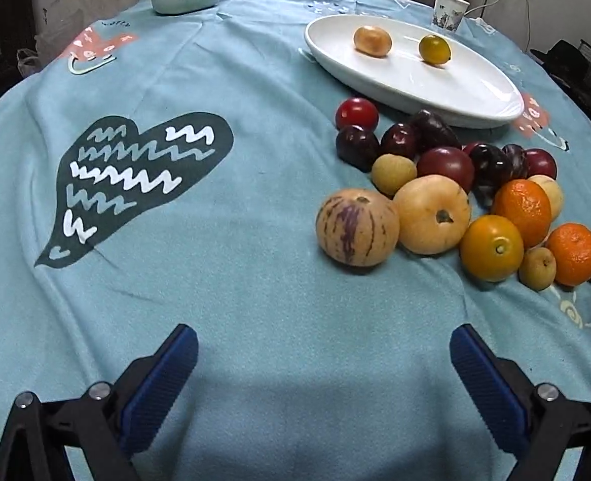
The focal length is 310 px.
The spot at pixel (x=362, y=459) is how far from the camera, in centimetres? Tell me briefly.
The depth is 10.2 centimeters.
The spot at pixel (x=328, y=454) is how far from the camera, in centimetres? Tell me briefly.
The depth is 10.4 centimeters.
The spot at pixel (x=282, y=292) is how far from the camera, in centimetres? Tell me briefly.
The depth is 14.8 centimeters.
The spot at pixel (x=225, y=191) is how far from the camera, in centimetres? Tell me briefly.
The depth is 18.2 centimeters.
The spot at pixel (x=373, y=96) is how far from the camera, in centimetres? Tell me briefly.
The depth is 23.4 centimeters.
